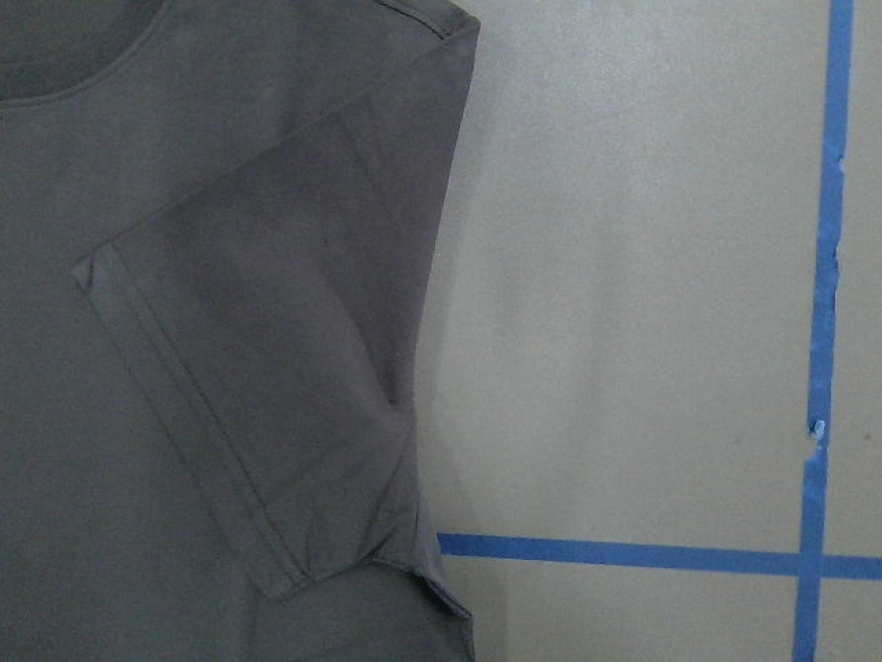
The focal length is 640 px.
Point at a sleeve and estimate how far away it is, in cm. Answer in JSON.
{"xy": [258, 304], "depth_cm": 28.0}
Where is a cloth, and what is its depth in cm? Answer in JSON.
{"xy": [225, 168], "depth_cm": 28.3}
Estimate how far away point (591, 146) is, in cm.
27.6
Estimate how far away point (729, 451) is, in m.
0.274
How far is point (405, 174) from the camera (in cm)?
28.0
